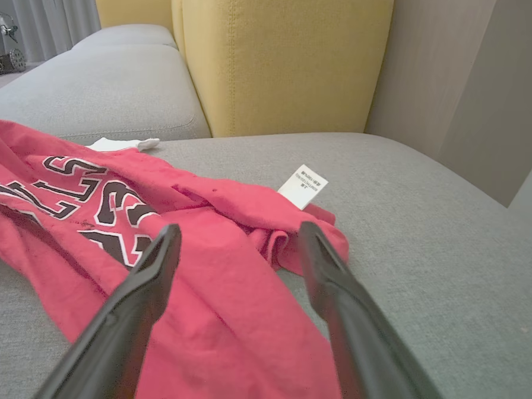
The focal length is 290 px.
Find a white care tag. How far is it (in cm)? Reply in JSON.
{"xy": [304, 184], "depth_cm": 22.8}
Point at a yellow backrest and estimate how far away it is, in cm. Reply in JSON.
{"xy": [281, 31], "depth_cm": 45.7}
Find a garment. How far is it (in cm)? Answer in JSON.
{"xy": [65, 205], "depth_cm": 24.7}
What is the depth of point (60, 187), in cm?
26.5
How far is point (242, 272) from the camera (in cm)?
17.2
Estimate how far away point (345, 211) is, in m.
0.272
